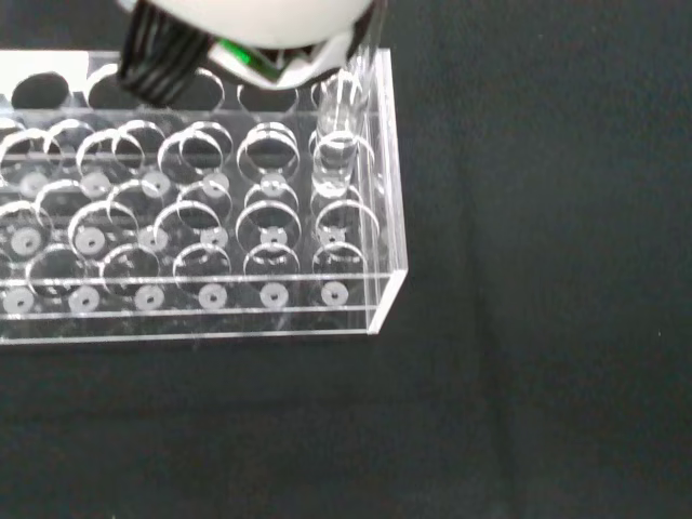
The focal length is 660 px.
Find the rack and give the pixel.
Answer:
(207,239)

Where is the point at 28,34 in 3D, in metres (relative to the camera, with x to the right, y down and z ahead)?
(-0.143, -0.101, 0.297)

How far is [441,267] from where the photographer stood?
0.906 ft

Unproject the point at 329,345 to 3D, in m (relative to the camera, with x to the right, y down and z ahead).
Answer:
(-0.008, 0.034, 0.260)

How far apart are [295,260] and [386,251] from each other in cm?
6.5

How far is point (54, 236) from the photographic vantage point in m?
0.255

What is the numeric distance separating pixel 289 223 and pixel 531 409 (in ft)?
0.394

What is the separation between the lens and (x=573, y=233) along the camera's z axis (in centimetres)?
28.8

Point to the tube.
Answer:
(341, 114)

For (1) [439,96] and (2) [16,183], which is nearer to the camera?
(2) [16,183]

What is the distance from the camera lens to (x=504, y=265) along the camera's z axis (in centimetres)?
27.9

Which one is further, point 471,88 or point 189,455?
point 471,88

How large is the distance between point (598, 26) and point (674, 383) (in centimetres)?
17.6

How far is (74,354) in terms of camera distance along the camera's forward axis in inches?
9.84

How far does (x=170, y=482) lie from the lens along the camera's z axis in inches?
9.36

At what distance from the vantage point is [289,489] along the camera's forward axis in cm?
24.1

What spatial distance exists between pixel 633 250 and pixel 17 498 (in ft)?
0.851

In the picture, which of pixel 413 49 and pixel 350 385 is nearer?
pixel 350 385

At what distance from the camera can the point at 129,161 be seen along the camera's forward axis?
26.3cm
